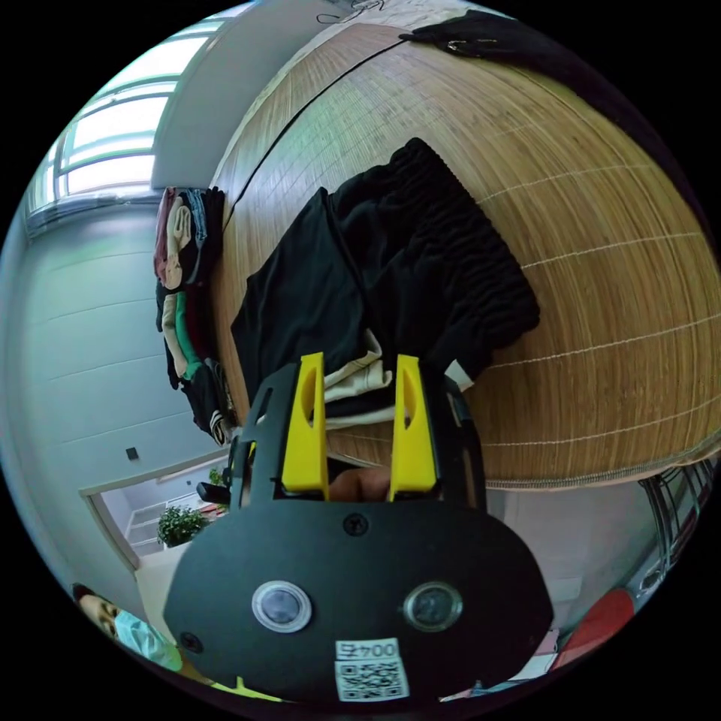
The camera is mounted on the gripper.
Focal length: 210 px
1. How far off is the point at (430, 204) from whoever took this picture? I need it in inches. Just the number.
5.5
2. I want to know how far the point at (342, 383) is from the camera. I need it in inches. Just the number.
10.5
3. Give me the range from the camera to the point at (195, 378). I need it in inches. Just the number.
37.8
